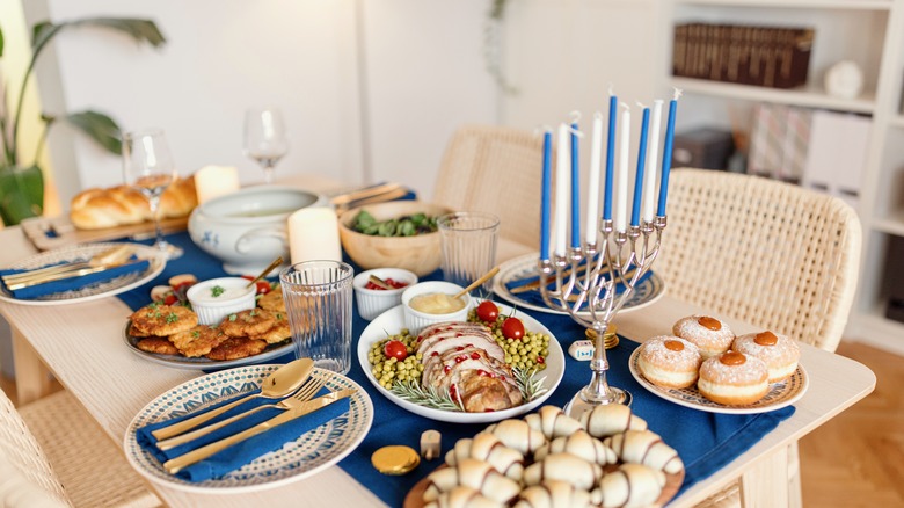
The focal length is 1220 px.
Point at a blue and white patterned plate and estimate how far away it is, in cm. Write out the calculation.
Position in the image: (270, 463)
Edges: (126, 435), (367, 430)
Size in the image = sqrt((367 - 126)**2 + (435 - 430)**2) = 241 px
True size ~ 26.1 cm
Distance = focal length * true size / size in the image = 1220 * 26.1 / 241 = 132.1 cm
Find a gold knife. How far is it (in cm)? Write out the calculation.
Position in the image: (254, 430)
Edges: (163, 467), (354, 389)
Size in the image = sqrt((354 - 163)**2 + (467 - 389)**2) = 206 px
True size ~ 21.8 cm
Distance = focal length * true size / size in the image = 1220 * 21.8 / 206 = 129.1 cm
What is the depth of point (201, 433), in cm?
131.8
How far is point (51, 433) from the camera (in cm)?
185.6
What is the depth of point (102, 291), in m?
1.764
